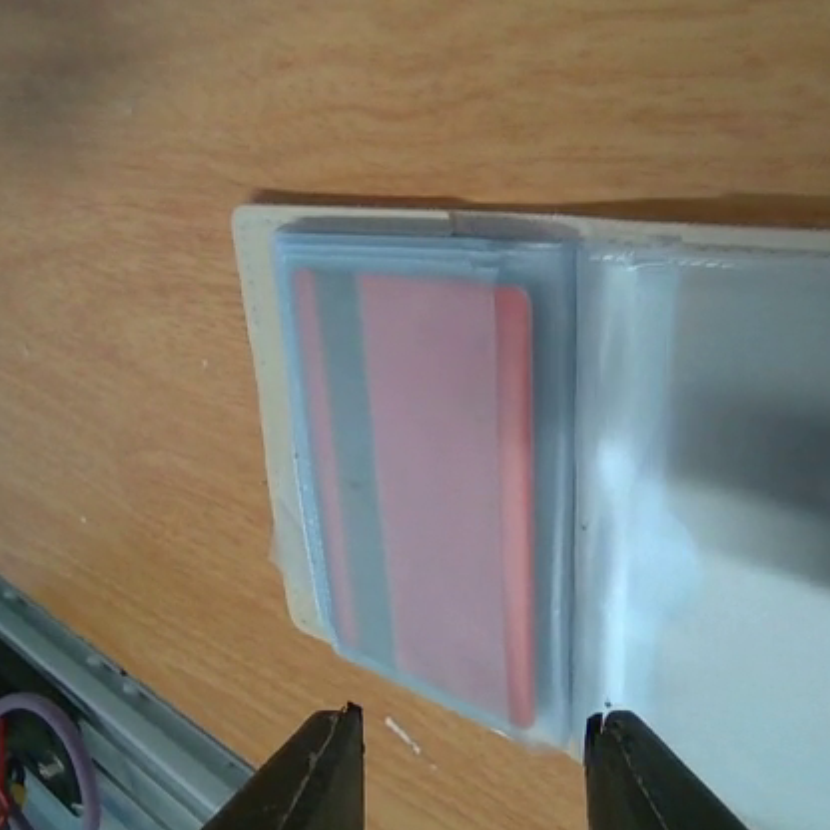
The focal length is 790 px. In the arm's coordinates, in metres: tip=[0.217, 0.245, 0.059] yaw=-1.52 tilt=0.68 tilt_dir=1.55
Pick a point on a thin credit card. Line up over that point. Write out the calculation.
Thin credit card: pixel (415, 360)
Going straight down, the gripper lands at: (650, 594)
Gap right in the picture ≈ -0.045 m
Gap up in the picture ≈ 0.033 m
Picture right, in the arm's axes = (cos(yaw), sin(yaw)) = (cos(-1.52), sin(-1.52)) = (0.051, -0.999)
Picture up, in the arm's axes = (-sin(yaw), cos(yaw)) = (0.999, 0.051)
Move = gap right × picture right + gap up × picture up = -0.045 × (0.051, -0.999) + 0.033 × (0.999, 0.051) = (0.031, 0.047) m
Goal = tip + move = (0.217, 0.245) + (0.031, 0.047) = (0.248, 0.292) m
Length of the move = √(0.031² + 0.047²) = 0.056 m
Lined up before moving (within 0.02 m)? 0.056 ≥ 0.02, so no
